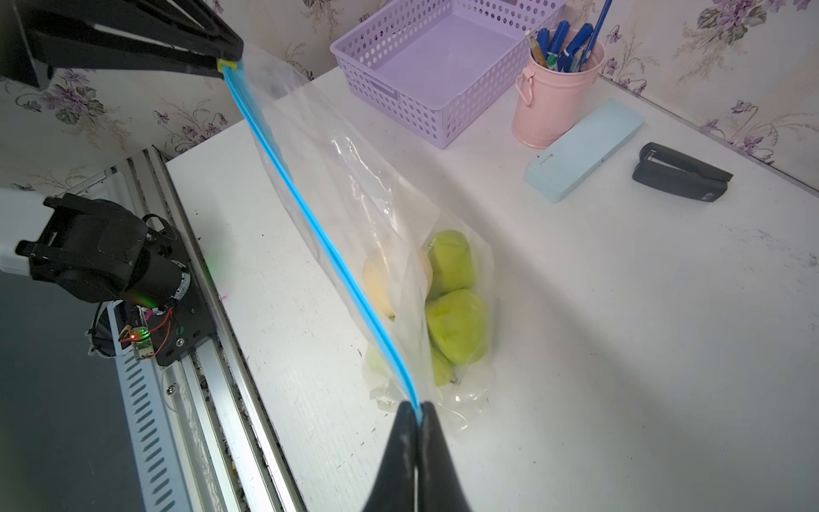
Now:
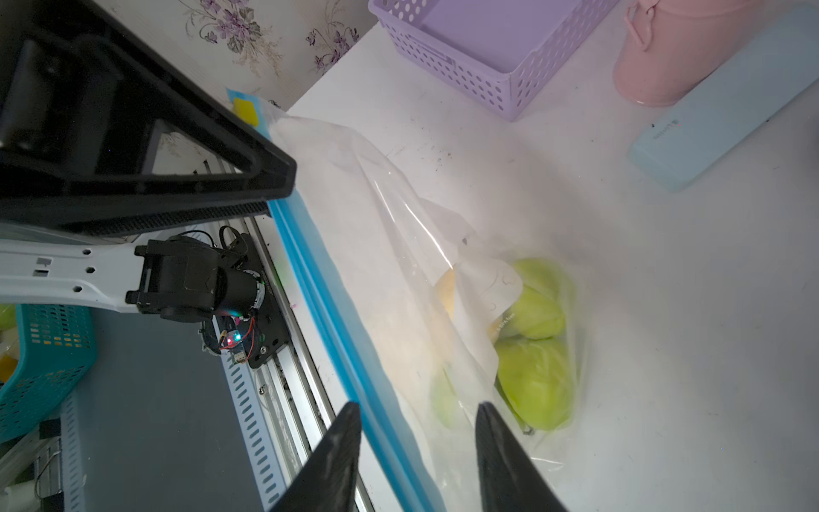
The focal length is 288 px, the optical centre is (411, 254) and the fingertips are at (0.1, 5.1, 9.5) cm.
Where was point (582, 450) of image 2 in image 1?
[500, 395]
